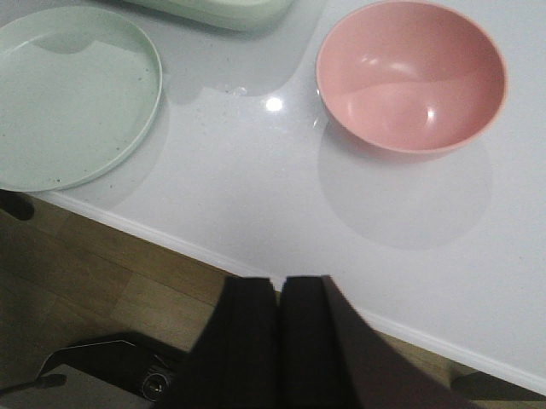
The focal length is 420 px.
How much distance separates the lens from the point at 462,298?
0.980 feet

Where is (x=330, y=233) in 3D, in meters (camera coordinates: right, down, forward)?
(0.046, 0.029, 0.321)

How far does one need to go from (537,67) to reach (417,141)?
0.141 meters

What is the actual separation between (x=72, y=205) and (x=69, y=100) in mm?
100

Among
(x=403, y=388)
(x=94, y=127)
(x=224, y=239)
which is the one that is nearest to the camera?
(x=403, y=388)

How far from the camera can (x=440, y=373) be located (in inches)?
39.82

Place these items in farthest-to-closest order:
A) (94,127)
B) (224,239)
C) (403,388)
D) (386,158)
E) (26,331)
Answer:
1. (26,331)
2. (94,127)
3. (224,239)
4. (386,158)
5. (403,388)

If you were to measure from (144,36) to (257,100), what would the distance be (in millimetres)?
113

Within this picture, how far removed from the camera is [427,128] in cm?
33.4

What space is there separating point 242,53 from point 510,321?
0.305 m

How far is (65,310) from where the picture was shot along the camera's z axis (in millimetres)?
1074

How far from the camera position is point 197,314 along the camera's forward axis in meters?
1.048

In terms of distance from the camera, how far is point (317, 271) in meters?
0.311

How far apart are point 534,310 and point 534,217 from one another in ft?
0.228

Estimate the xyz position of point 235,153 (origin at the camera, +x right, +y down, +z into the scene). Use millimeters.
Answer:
(-29, -34, 350)

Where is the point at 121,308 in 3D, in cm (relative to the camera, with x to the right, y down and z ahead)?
(-37.5, 28.6, 106.7)

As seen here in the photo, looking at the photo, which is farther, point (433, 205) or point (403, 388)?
point (433, 205)

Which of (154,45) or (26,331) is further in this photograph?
(26,331)

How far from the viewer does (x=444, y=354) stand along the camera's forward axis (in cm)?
28.8

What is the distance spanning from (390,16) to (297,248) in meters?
0.193

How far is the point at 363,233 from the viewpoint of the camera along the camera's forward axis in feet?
1.048

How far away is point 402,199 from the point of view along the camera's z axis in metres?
0.328

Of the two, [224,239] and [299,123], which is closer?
[224,239]
